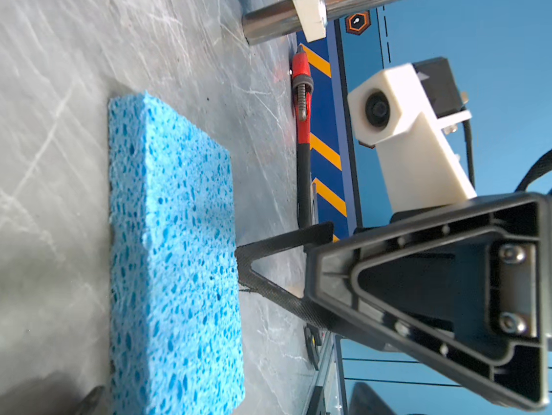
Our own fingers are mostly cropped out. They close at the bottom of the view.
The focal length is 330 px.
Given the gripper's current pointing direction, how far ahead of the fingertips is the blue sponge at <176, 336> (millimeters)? 22 millimeters
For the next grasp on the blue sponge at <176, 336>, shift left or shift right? left
